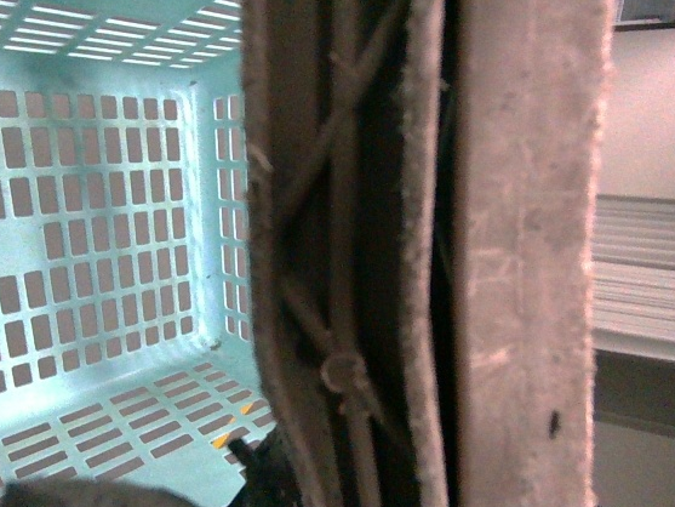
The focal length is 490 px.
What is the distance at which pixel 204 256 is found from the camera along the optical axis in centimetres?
35.3

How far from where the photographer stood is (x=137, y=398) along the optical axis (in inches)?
12.26

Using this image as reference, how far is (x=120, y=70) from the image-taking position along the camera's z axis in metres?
0.28

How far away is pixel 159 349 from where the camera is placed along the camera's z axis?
1.121 ft

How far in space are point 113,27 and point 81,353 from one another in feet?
0.65

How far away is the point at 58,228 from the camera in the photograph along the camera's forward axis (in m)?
0.28

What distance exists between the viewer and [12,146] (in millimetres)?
254

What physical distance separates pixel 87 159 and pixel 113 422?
0.16 metres

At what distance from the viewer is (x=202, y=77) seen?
1.021ft

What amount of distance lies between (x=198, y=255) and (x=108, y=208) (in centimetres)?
7.3

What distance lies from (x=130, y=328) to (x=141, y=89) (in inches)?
6.13

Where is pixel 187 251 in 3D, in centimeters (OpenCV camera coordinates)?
(-10.8, -0.1, 34.4)

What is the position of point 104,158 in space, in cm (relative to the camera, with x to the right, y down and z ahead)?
(-14.1, -5.8, 28.9)

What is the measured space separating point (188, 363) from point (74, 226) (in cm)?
12.6

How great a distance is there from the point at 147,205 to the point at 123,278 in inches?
1.98

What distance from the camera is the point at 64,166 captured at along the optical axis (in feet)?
0.90

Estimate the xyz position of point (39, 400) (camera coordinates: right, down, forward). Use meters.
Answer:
(-0.182, 0.090, 0.289)

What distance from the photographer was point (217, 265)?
0.35m
